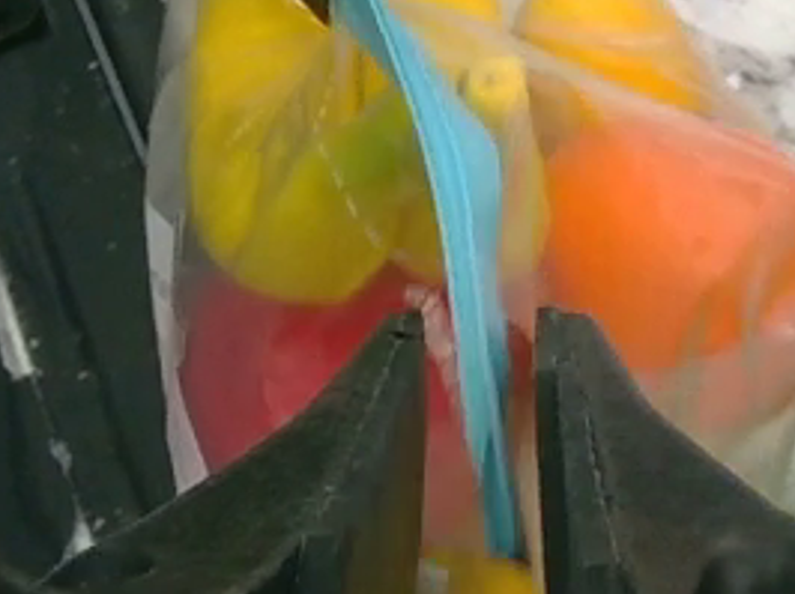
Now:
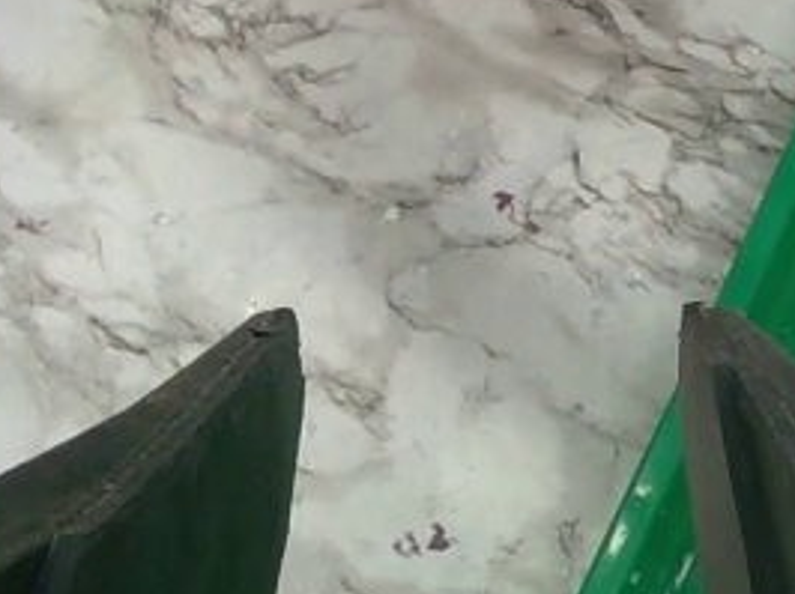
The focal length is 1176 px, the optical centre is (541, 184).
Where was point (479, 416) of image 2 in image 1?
hidden
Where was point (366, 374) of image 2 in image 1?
hidden
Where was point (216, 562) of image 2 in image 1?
on the gripper
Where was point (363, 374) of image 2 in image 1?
hidden
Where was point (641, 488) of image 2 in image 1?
out of view
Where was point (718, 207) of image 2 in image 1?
out of view
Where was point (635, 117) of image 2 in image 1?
out of view
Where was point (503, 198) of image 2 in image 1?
out of view
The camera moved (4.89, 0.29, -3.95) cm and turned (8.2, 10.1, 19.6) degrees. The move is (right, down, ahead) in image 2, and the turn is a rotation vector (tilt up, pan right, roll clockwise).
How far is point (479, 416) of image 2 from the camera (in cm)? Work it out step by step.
Match in image 1: hidden, so can't triangulate
Estimated depth ≈ 43.2 cm
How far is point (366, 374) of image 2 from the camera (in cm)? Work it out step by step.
Match in image 1: hidden, so can't triangulate
Estimated depth ≈ 44.4 cm
